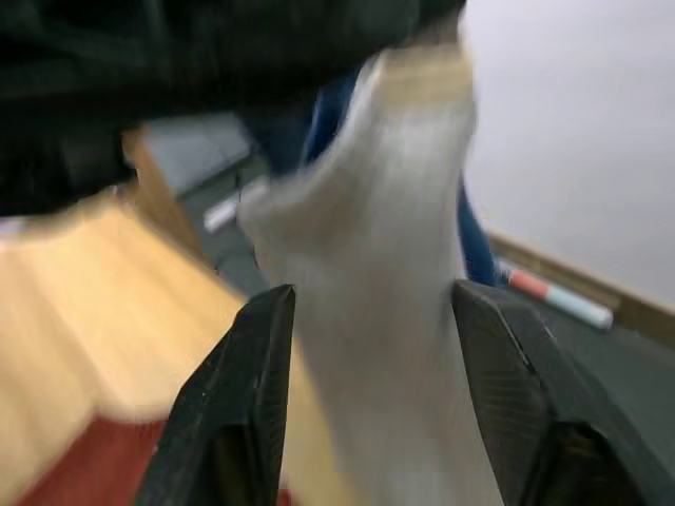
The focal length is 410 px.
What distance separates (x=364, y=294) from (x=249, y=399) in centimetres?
4.2

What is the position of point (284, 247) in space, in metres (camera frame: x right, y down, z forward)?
(-0.013, 0.000, 0.101)

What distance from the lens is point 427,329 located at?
9.7 centimetres

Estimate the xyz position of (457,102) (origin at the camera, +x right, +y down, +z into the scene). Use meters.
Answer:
(0.023, -0.029, 0.080)

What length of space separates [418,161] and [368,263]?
25mm

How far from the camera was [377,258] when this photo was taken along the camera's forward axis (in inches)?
3.60

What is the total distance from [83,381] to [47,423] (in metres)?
0.033

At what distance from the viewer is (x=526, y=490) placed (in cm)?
6.4

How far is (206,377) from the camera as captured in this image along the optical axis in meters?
0.066

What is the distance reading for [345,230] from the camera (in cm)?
9.0

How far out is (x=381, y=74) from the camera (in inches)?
3.13

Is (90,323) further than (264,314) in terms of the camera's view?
Yes

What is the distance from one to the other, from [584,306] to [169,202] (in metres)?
0.981

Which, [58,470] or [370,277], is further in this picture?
[58,470]

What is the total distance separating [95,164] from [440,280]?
0.101 m

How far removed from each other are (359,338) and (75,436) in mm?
250

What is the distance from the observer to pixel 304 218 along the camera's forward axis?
0.092 metres

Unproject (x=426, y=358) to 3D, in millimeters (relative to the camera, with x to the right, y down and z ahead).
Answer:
(21, 27, 100)

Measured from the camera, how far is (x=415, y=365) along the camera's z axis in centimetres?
10.1

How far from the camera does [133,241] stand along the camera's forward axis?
42.0cm

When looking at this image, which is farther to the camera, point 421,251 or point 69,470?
point 69,470

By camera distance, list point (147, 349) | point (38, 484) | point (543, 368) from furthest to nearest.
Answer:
point (147, 349) > point (38, 484) > point (543, 368)

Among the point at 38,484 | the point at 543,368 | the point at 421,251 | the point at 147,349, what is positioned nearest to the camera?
the point at 543,368
